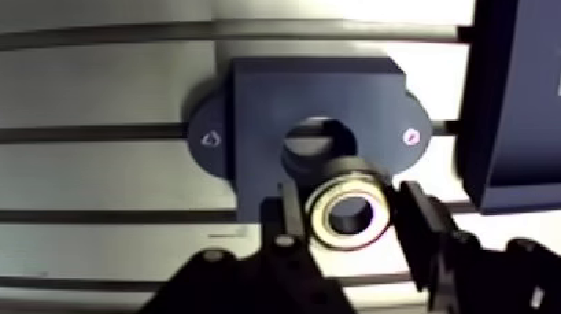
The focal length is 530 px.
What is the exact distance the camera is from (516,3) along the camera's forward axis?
0.204 m

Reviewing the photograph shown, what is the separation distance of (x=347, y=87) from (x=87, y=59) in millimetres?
119

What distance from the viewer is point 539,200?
25.8 centimetres

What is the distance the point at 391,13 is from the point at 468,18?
0.040 metres

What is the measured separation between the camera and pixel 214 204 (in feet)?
0.896

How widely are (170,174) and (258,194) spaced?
1.98 inches

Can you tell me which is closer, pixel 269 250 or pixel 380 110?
pixel 269 250

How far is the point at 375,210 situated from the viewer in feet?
0.581

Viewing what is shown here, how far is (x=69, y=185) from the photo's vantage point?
0.260 metres

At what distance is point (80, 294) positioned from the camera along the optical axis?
297mm

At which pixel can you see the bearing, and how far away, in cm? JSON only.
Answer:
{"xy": [349, 210], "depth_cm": 18.4}

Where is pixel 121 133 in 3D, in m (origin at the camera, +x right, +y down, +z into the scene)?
(-0.079, -0.012, 0.253)

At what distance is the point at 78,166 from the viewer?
0.256 m

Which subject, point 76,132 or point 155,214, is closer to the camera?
point 76,132

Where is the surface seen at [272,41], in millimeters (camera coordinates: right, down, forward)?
(-4, -52, 234)

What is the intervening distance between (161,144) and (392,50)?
0.396 ft

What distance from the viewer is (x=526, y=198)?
10.11 inches

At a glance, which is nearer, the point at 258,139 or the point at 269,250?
the point at 269,250
